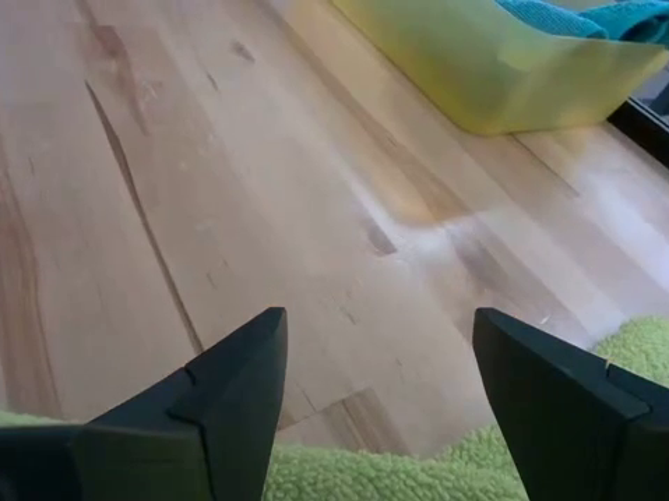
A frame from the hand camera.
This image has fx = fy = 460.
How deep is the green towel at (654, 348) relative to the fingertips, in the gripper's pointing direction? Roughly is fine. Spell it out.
Six centimetres

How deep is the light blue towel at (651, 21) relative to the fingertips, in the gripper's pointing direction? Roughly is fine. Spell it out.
Twenty centimetres

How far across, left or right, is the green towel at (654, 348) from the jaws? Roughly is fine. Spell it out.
Right by eleven centimetres

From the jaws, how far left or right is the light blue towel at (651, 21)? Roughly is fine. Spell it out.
Right by seventeen centimetres

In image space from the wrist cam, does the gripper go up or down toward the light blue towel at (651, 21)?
Up

